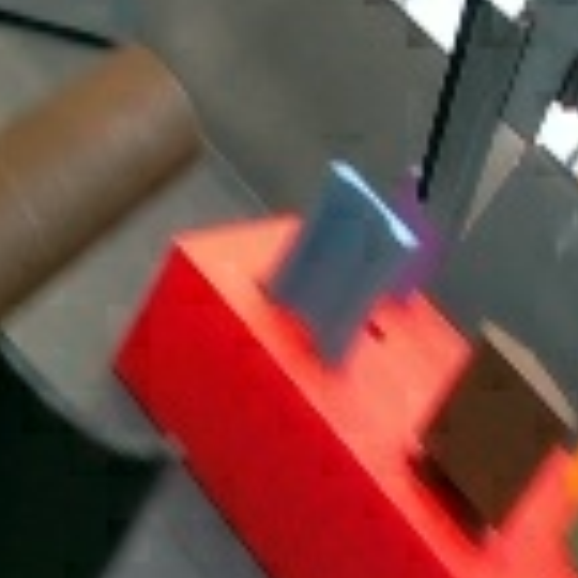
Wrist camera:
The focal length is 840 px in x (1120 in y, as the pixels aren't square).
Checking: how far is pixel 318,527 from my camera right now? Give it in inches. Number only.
12.4
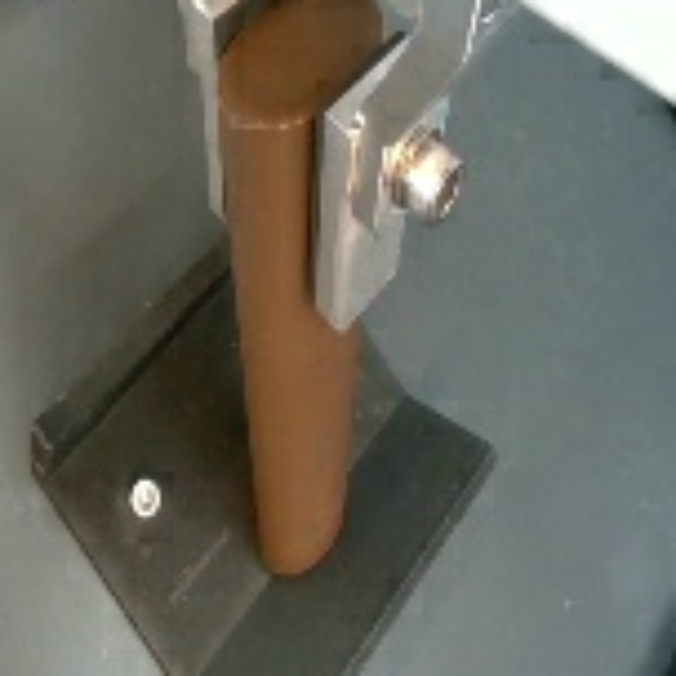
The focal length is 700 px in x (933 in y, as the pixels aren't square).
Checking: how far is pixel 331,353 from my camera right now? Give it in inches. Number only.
6.5
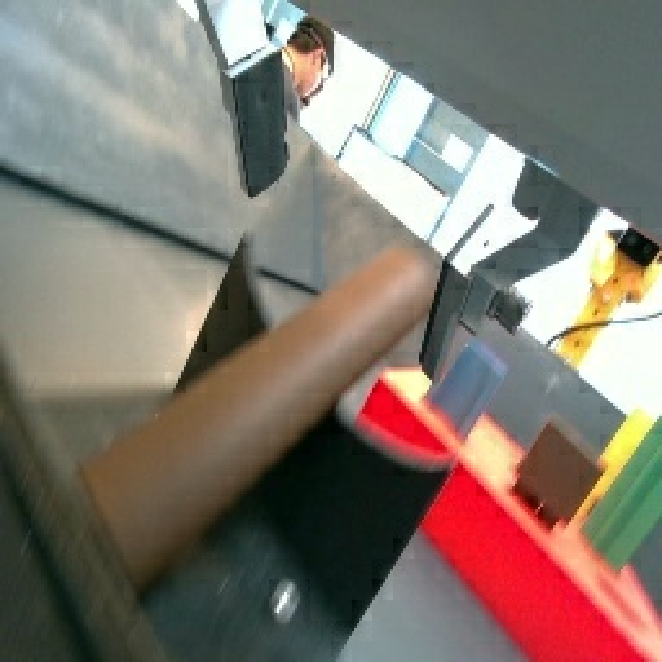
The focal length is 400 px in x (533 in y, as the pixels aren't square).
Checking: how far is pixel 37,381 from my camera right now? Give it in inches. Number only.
6.3
